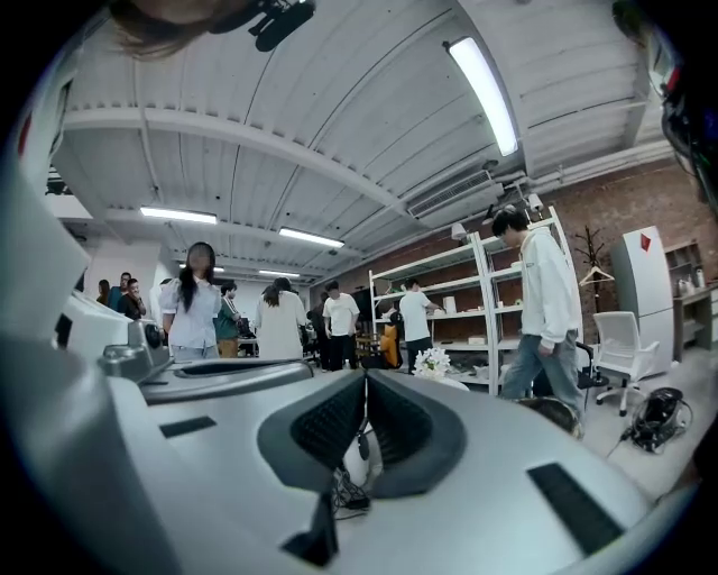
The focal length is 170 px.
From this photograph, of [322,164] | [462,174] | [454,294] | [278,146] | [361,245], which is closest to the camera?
[278,146]

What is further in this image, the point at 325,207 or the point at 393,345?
the point at 325,207

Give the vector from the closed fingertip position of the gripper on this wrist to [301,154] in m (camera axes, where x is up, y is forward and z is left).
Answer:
(1.541, 1.463, 0.691)

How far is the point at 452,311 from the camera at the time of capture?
2.354 metres

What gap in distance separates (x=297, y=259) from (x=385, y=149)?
4372mm

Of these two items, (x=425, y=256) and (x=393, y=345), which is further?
(x=425, y=256)

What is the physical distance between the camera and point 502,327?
2077 millimetres

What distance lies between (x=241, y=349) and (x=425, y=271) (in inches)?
196.36

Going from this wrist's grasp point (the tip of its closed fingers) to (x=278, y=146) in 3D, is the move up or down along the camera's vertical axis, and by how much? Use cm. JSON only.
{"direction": "up", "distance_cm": 154.9}

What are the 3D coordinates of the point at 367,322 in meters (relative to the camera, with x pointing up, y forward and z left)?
(-0.931, 4.216, -0.111)

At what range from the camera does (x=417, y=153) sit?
1.787m

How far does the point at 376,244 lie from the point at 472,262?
2.573m

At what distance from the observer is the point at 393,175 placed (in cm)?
218.9

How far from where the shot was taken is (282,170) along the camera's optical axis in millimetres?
1920

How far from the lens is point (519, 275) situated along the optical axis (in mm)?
1972

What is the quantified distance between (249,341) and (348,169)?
3.727 m

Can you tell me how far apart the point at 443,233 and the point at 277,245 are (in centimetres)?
399.0

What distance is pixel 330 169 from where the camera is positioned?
1.816m

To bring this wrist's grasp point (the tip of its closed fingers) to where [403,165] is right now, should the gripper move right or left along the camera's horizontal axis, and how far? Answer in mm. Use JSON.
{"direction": "right", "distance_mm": 558}

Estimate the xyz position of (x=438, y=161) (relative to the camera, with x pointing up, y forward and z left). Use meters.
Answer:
(1.701, 1.889, -1.021)

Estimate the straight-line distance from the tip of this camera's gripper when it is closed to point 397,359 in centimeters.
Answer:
255.9

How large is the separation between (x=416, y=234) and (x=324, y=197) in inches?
79.19

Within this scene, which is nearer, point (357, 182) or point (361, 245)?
point (357, 182)

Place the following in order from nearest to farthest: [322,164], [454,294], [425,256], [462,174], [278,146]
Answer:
1. [278,146]
2. [322,164]
3. [462,174]
4. [454,294]
5. [425,256]

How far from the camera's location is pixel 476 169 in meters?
1.886

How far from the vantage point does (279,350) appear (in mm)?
1623

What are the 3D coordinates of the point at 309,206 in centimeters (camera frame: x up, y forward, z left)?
(141.9, 276.6, 95.6)
